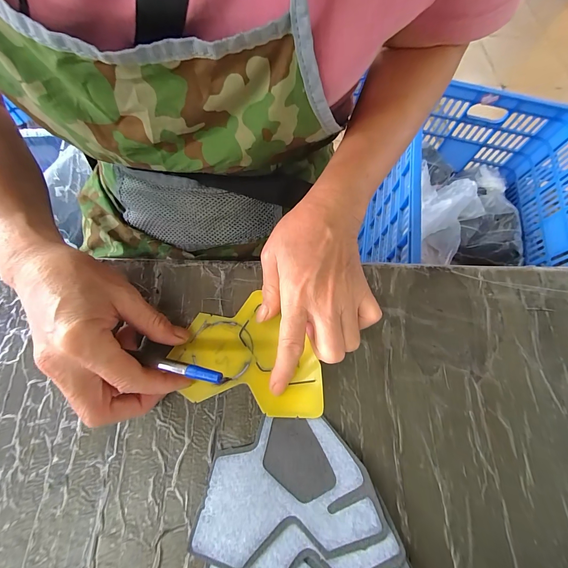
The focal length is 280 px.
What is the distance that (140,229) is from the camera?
31.9cm

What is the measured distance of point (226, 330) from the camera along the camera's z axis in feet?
0.778

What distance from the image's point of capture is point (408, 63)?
0.815 ft

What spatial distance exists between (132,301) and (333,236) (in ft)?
0.508

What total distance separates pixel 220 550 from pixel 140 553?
0.182 feet

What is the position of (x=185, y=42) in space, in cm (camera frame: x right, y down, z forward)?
(-4.9, -12.0, 13.8)

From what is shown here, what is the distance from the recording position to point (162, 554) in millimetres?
188

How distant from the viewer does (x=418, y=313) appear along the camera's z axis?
25.2cm

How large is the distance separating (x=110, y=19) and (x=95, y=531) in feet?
1.009

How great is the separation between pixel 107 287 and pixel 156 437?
11.7 centimetres

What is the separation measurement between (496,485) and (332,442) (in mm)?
126

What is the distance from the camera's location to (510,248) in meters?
0.737

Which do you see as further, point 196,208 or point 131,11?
point 196,208

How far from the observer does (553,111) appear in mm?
688

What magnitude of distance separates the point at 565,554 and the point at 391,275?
0.748 ft

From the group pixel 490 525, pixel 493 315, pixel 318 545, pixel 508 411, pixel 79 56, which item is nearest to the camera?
pixel 79 56

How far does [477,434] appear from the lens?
0.224m

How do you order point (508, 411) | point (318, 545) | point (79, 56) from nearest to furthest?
point (79, 56)
point (318, 545)
point (508, 411)

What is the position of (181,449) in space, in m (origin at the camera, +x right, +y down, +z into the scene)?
(-0.077, 0.123, 0.209)

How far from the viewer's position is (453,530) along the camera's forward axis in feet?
0.660

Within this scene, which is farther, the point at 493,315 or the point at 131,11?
the point at 493,315

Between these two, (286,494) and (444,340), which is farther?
(444,340)

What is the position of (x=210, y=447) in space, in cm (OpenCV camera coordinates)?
(-5.6, 12.2, 21.1)
